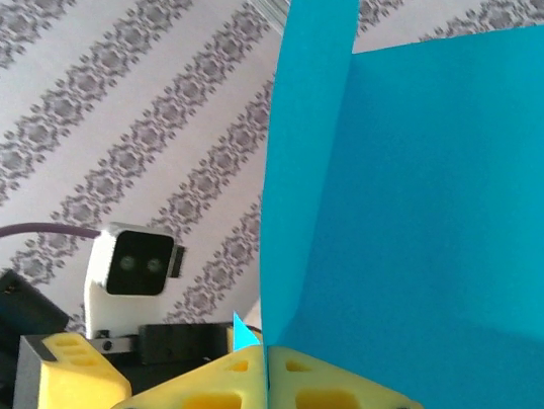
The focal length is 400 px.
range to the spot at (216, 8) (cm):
77.6
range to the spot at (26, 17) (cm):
64.9
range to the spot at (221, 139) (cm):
77.3
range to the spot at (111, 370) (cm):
16.5
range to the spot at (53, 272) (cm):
64.3
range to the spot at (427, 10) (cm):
62.9
